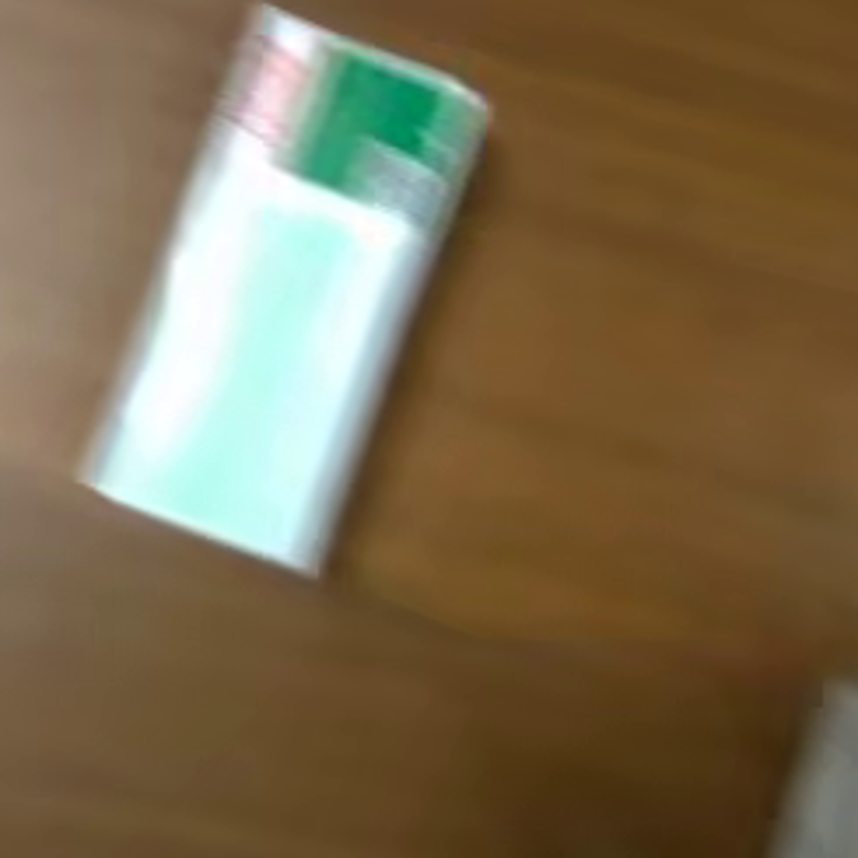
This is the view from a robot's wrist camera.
1. Grasp planning: width of the white-and-green Panadol box (millimeters)? Digits only.
55
2. how long is the thing, the white-and-green Panadol box
(in millimeters) Digits only.
119
3. What's the distance to the white-and-green Panadol box from the camera position (millimeters)? Digits only.
264
